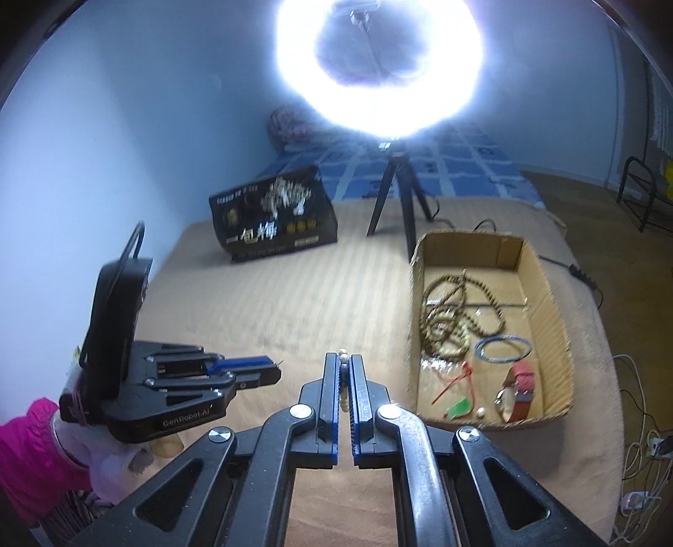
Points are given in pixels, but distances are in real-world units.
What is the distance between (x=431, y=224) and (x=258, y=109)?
1.010 metres

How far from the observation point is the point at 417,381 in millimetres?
257

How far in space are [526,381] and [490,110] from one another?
1.651m

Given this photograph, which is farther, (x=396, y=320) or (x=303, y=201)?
(x=303, y=201)

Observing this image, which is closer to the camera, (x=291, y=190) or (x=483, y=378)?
(x=483, y=378)

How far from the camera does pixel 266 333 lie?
0.377 m

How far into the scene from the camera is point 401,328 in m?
0.331

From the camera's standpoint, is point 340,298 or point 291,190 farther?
point 291,190

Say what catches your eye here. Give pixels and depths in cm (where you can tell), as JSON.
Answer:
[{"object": "pearl necklace", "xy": [344, 379]}, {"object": "blue bangle", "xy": [503, 349]}, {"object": "bright ring light", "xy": [379, 67]}, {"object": "pink sleeve", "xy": [30, 455]}, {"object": "red-strapped watch", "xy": [520, 387], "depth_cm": 17.9}, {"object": "box", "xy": [555, 320], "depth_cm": 21.7}]

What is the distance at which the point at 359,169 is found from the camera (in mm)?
768

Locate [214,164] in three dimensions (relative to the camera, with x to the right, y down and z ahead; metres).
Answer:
(-0.446, -0.463, 0.776)

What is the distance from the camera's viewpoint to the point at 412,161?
29.45 inches

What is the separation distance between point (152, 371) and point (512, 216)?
0.624 meters

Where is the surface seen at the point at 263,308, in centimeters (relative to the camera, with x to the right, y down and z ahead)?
(-12.4, 2.6, 41.6)

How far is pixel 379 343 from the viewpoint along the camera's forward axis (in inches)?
12.71

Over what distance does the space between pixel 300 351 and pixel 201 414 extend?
0.209 m

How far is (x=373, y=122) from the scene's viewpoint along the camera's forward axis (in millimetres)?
306

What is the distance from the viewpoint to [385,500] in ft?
0.634
